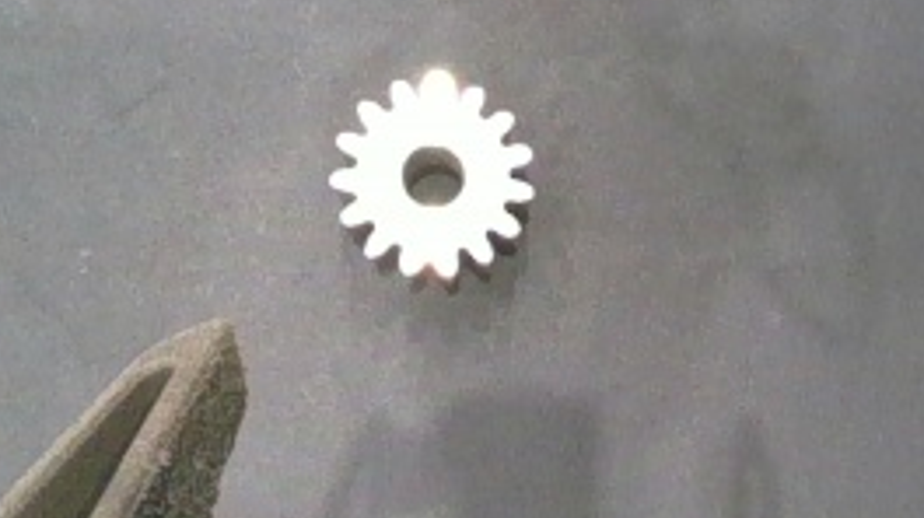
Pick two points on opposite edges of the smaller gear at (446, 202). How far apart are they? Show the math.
Real size ~ 4.6 cm
Opposite edges: (390, 106), (483, 263)
Size in pixels = sqrt((483 - 390)**2 + (263 - 106)**2) = 182 px
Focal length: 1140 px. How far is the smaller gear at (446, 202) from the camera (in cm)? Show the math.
Depth = focal length * real size / size in pixels = 1140 * 4.6 / 182 = 28.8 cm
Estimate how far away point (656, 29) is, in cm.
31.7
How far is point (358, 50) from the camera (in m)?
0.309
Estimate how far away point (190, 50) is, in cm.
30.5
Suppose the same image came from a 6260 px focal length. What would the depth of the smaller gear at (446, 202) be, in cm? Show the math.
Depth = focal length * real size / size in pixels = 6260 * 4.6 / 182 = 158.2 cm
